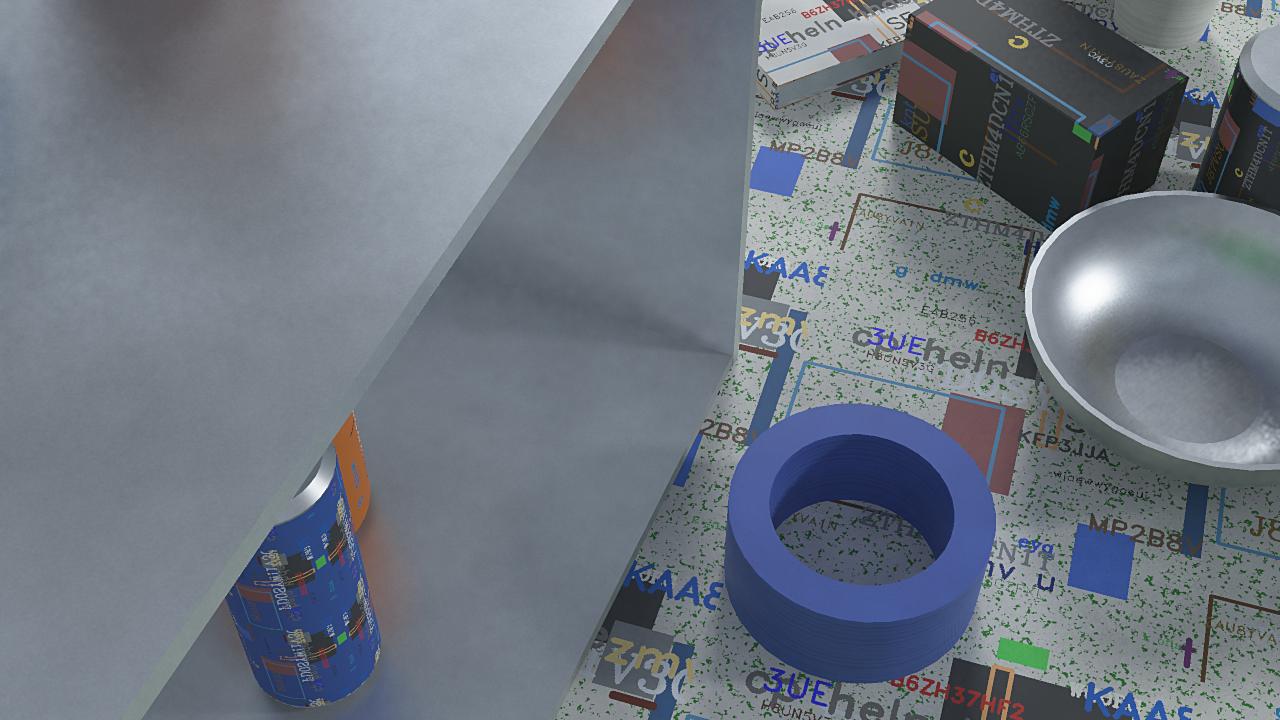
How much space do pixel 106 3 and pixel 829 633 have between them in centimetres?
35.6

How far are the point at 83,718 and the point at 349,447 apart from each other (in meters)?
0.35

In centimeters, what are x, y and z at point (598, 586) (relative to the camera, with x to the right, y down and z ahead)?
(-1.8, 9.6, 68.5)

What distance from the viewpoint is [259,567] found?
56.7 centimetres

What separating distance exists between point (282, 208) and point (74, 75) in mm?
84

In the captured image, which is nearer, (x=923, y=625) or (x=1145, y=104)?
(x=923, y=625)

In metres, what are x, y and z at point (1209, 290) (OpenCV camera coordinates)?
(0.279, -0.034, 0.789)

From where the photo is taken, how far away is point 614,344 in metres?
0.77

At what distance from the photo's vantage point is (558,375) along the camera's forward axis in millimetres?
761

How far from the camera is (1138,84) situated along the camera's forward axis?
79.5cm

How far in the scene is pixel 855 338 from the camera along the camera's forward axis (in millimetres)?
786

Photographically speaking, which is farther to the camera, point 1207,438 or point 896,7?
point 896,7

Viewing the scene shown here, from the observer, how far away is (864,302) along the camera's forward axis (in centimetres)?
80.2

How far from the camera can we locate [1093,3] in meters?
0.96

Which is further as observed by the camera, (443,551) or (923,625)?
(443,551)

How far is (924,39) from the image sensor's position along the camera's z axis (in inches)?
32.81

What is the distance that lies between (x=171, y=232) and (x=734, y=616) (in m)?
0.35
